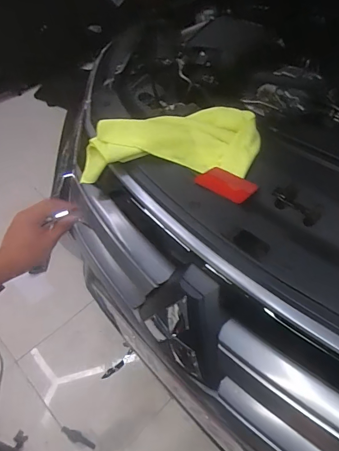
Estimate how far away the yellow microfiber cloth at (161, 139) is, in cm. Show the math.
Edges: (85, 149), (260, 142)
True size ≈ 36.2 cm
Size in pixels = √((260 − 85)² + (149 − 142)²) = 175 px
Focal length ≈ 360 px
Depth = focal length × true size ÷ size in pixels = 360 × 36.2 ÷ 175 = 74.5 cm
